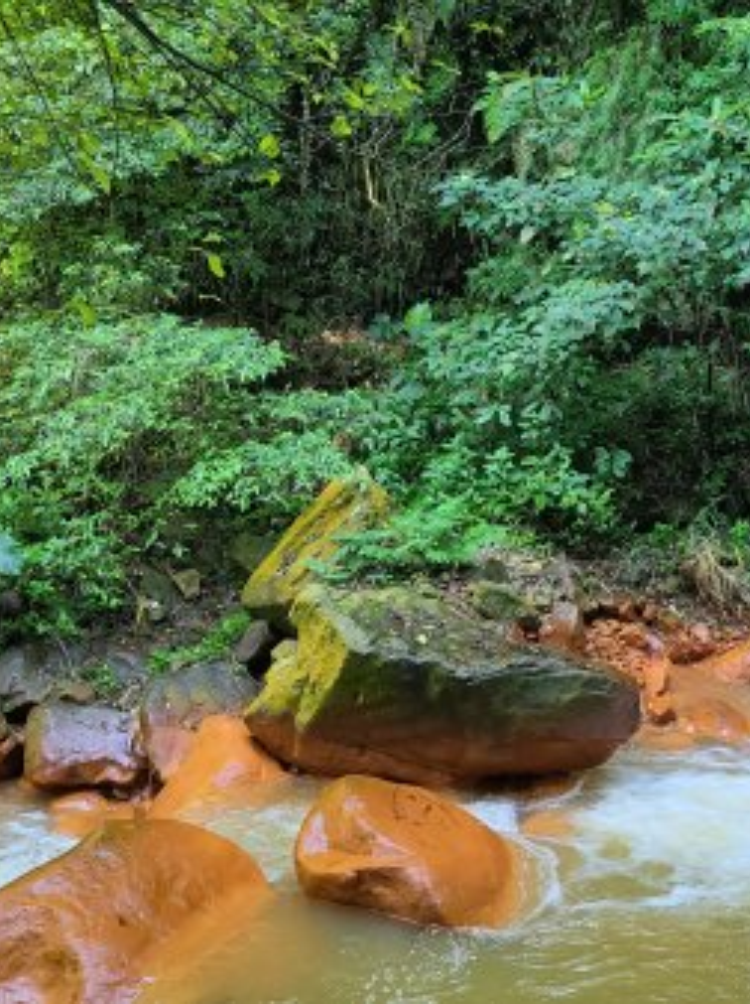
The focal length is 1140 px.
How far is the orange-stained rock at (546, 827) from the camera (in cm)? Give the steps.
Opposite edges: (519, 824), (574, 824)
Physical size: about 23.5 cm
Apparent size = 574 - 519 = 55 px
Distance from the camera = focal length * physical size / apparent size = 1140 * 23.5 / 55 = 487.1 cm
